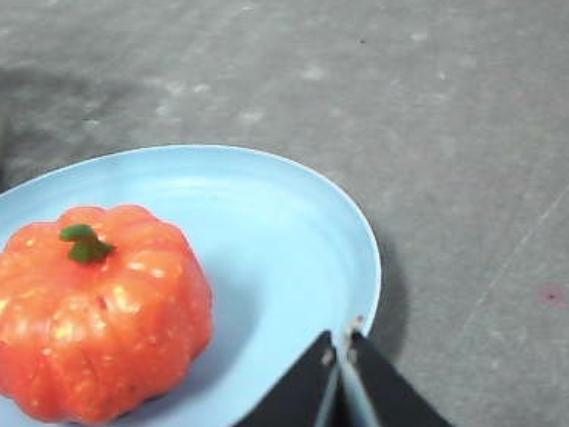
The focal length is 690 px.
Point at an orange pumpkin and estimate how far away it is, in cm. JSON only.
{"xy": [93, 324], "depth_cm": 21.8}
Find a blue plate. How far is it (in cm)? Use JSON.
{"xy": [282, 242], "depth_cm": 31.6}
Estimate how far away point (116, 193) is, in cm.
34.4
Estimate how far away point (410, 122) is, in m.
0.399
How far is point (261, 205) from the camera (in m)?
0.333
